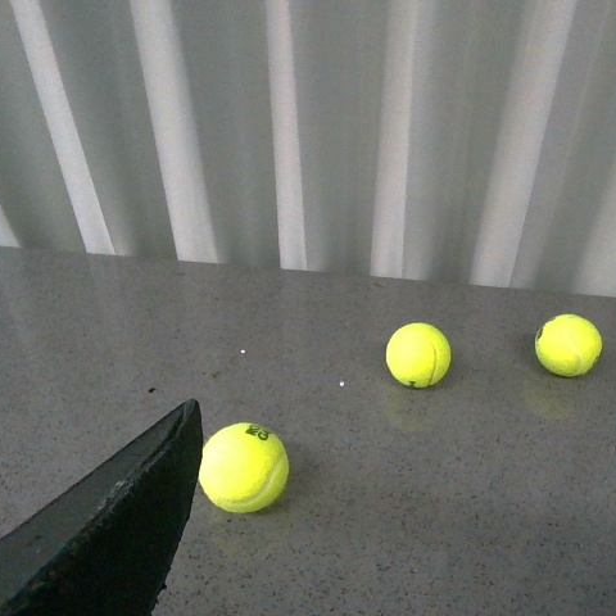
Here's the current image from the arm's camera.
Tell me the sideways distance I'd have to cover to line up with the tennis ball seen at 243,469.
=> Left by 9 centimetres.
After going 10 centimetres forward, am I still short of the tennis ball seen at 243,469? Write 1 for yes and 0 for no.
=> 1
